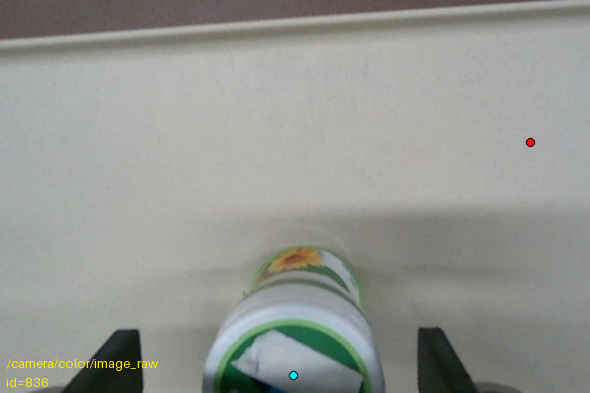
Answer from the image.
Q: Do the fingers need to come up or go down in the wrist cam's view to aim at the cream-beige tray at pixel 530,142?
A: Nudge it up.
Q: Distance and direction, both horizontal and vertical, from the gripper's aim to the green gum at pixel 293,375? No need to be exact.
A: Slide 4 mm right and 6 mm down.
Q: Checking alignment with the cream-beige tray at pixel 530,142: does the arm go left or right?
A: Right, I think.
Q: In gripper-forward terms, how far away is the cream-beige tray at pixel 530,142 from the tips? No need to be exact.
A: 71 mm along the approach axis.
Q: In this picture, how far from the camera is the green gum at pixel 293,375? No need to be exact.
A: Roughly 140 mm from the viewpoint.
